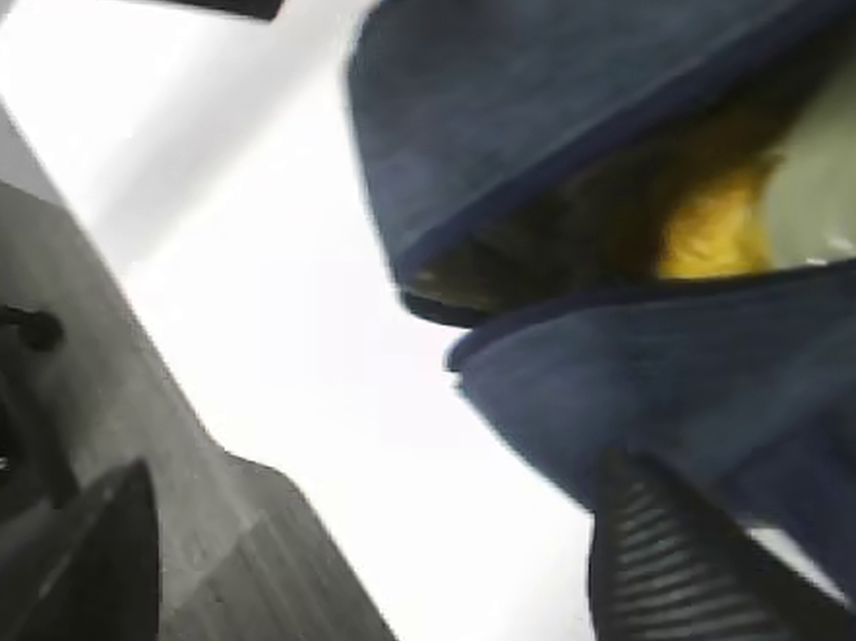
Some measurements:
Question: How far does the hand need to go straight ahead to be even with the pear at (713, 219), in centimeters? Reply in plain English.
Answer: The axial distance from the jaws to the pear at (713, 219) is 16.0 cm.

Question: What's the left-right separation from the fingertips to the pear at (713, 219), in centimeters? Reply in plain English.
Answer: The left/right gap between the gripper fingers and the pear at (713, 219) measures 10.1 cm right.

